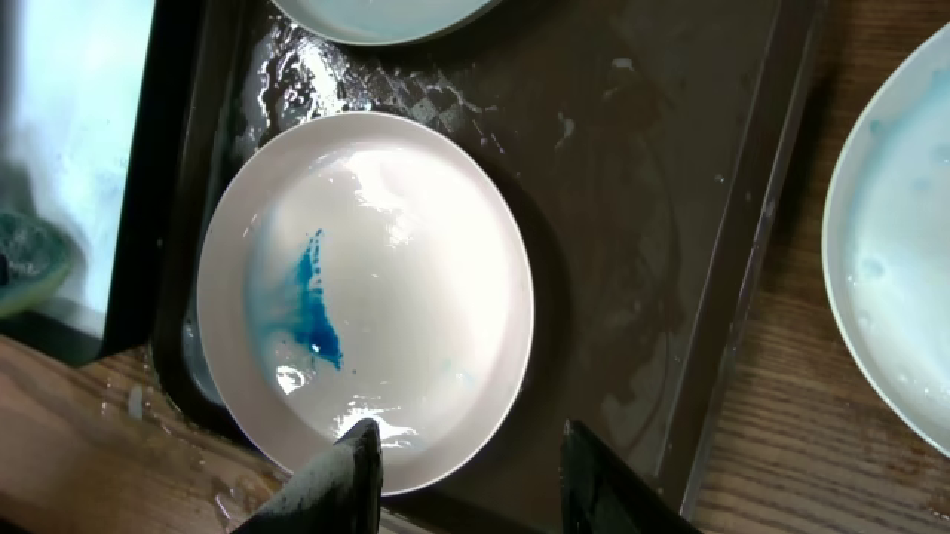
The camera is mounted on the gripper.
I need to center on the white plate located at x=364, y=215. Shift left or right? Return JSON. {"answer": "left"}
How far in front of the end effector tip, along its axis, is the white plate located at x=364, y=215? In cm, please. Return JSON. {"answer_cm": 16.3}
